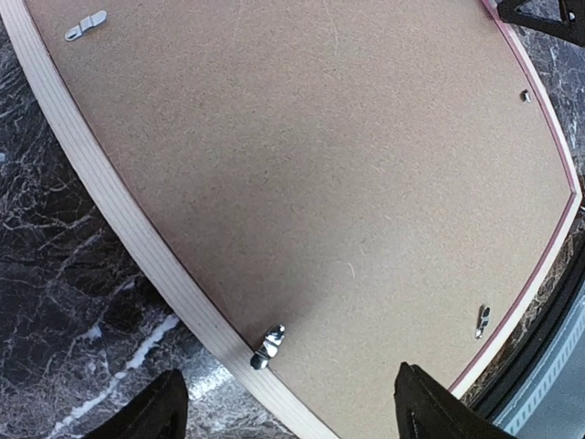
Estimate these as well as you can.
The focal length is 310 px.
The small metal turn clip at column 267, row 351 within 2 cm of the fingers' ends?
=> no
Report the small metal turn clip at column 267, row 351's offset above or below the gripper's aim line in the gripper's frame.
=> 2.0 cm down
